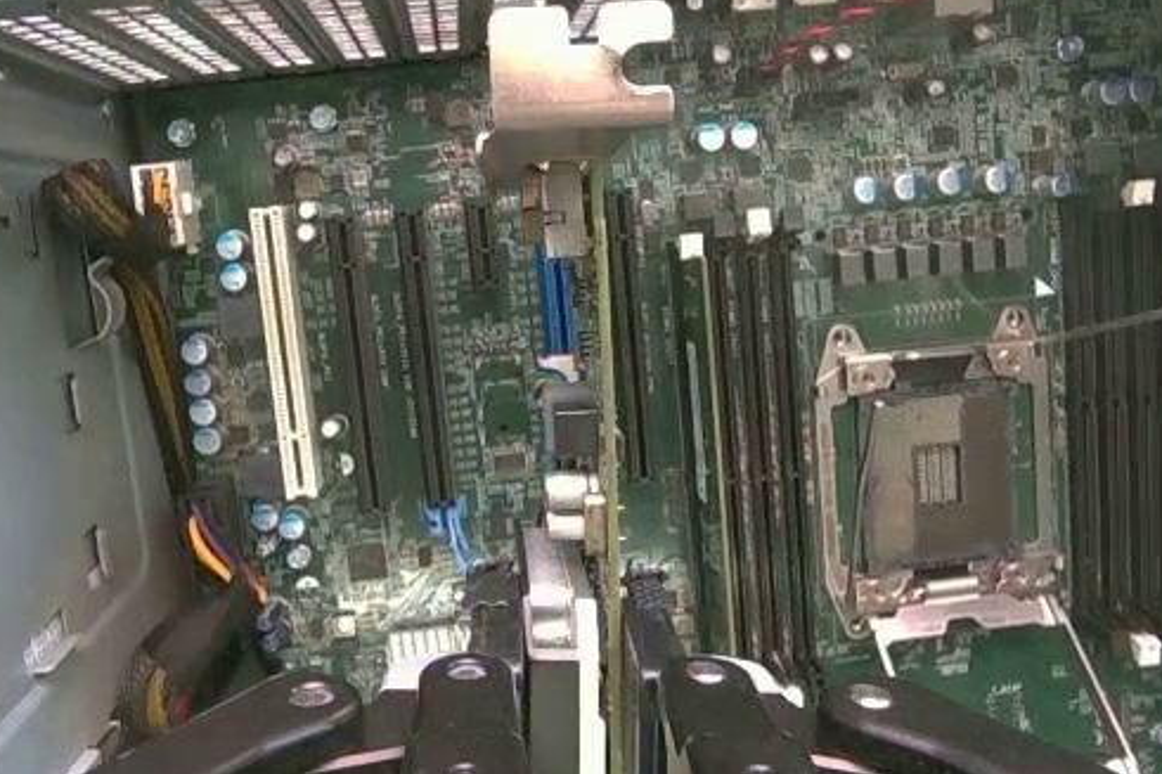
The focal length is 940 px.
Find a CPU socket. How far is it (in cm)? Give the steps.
Location: (931, 439)
Endpoints: (928, 349), (945, 604)
Size in pixels = sqrt((945 - 928)**2 + (604 - 349)**2) = 256 px
Real size ~ 8.1 cm
Depth = focal length * real size / size in pixels = 940 * 8.1 / 256 = 29.7 cm
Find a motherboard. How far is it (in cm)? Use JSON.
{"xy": [831, 292], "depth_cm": 28.7}
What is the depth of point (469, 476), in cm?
28.8
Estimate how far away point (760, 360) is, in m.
0.285
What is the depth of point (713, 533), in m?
0.290
